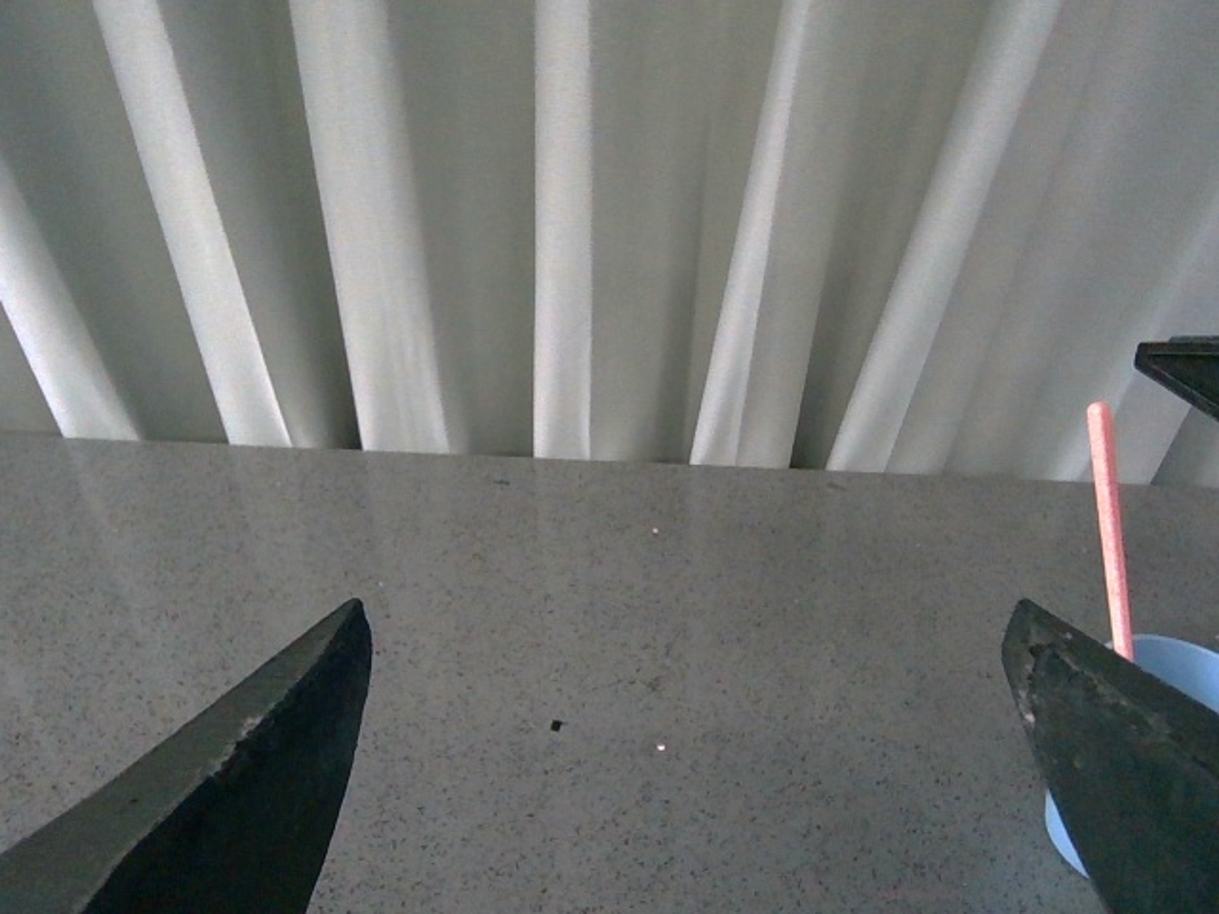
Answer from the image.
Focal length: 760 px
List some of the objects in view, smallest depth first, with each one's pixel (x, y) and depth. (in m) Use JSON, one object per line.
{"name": "blue cup", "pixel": [1191, 669], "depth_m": 0.333}
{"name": "white curtain", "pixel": [924, 237], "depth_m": 0.529}

